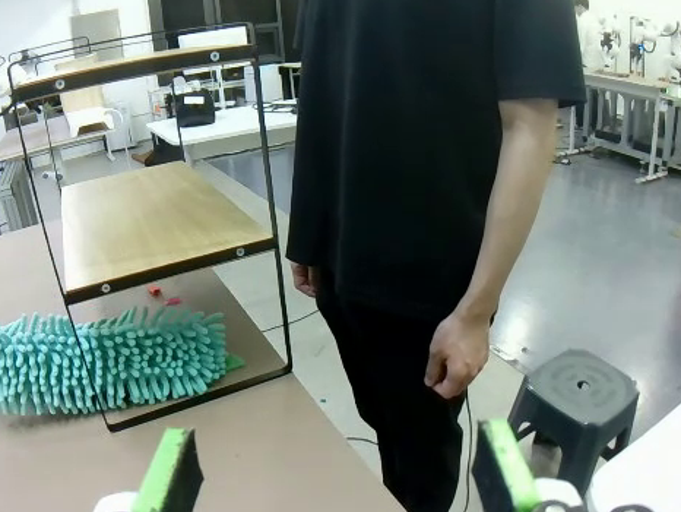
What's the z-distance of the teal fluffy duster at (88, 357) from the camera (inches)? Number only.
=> 19.8
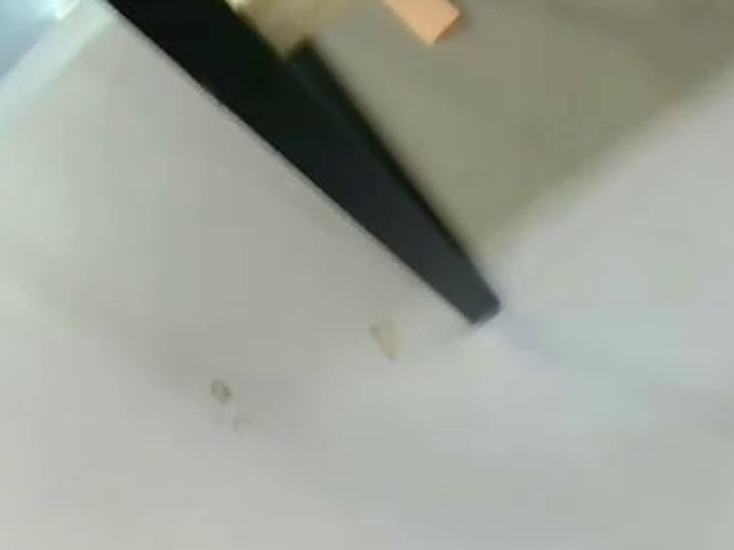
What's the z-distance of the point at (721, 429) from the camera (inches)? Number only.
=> 8.6
